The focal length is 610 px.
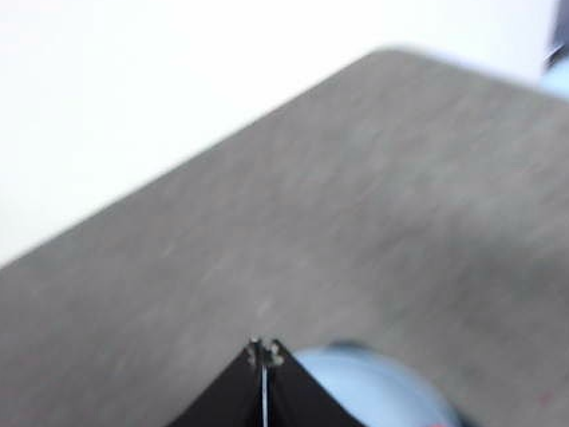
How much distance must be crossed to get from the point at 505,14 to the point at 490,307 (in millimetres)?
863

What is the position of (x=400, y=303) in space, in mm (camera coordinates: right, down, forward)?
(119, 92, 621)

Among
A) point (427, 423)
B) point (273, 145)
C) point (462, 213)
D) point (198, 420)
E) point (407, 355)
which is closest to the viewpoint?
point (198, 420)

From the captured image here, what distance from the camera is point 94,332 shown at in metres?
0.621

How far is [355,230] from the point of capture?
0.710m

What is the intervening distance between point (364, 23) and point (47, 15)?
52.7 cm

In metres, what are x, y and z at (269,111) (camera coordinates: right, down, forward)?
(-0.022, -0.153, 0.921)

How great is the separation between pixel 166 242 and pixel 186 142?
17.1cm

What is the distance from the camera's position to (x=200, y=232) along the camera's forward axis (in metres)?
0.728

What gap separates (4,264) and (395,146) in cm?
51.7

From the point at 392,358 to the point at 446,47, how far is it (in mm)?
781

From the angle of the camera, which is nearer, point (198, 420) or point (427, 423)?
point (198, 420)

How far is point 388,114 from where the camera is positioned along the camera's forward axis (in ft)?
2.947

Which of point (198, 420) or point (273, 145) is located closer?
point (198, 420)

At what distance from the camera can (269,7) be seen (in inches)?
33.00

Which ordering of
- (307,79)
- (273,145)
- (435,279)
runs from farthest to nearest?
1. (307,79)
2. (273,145)
3. (435,279)

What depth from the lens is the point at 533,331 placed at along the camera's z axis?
0.585 metres

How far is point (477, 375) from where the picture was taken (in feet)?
1.805

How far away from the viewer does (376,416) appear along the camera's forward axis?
0.522m

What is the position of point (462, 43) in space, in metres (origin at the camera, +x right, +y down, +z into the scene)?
(0.344, -0.329, 1.209)

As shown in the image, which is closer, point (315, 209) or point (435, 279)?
point (435, 279)

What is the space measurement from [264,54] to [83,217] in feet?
1.110

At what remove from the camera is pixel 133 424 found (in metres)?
0.536
